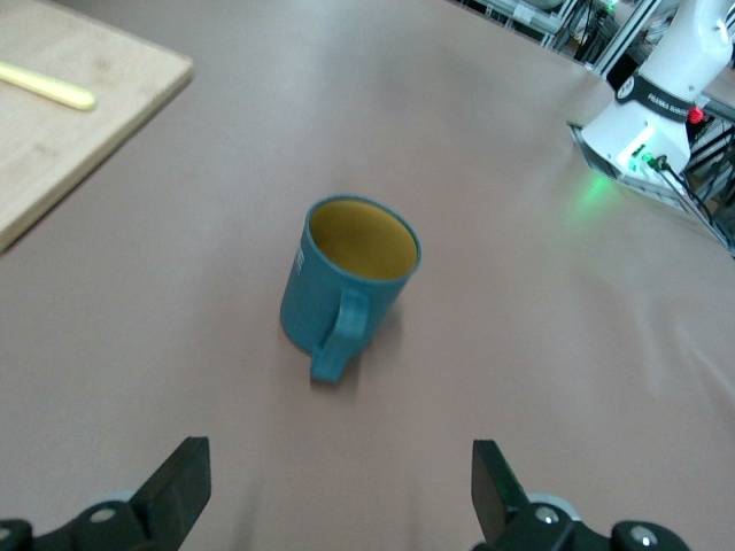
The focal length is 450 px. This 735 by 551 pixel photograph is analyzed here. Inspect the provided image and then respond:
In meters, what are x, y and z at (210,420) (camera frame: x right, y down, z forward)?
(-0.099, 0.087, 0.273)

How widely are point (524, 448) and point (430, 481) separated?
0.09 meters

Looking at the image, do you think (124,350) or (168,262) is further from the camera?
(168,262)

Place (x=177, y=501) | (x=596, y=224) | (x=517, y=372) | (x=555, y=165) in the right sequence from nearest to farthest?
1. (x=177, y=501)
2. (x=517, y=372)
3. (x=596, y=224)
4. (x=555, y=165)

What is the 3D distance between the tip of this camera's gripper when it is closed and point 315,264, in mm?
135

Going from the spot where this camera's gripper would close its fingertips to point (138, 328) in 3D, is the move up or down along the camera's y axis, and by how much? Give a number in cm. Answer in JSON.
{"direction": "up", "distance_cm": 3.0}

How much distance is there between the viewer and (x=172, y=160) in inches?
16.43

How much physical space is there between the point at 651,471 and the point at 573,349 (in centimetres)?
12.1

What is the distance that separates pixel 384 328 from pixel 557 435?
6.56 inches

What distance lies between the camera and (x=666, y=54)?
29.13 inches

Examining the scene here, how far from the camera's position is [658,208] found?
79.9cm

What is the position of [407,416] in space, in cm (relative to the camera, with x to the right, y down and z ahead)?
(2.6, 9.9, 32.5)

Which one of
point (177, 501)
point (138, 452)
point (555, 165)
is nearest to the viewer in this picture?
point (177, 501)

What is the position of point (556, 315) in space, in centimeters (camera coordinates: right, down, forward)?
(19.7, 3.7, 47.2)

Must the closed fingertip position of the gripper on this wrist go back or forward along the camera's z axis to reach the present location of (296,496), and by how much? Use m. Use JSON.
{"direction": "forward", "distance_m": 0.098}

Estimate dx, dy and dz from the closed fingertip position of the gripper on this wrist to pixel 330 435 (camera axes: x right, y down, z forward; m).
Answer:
(-0.017, 0.041, 0.130)

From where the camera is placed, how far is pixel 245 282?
354 mm

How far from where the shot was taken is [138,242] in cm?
34.1

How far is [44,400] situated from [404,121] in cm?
55.9

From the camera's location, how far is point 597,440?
1.233 ft

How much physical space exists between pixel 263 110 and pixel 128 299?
1.041ft

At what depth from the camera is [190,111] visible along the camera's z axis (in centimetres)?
47.9

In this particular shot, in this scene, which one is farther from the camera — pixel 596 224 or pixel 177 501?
pixel 596 224

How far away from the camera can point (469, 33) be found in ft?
3.75

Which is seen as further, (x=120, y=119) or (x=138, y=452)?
(x=120, y=119)

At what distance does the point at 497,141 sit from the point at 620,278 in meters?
0.30

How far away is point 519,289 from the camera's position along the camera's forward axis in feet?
1.57
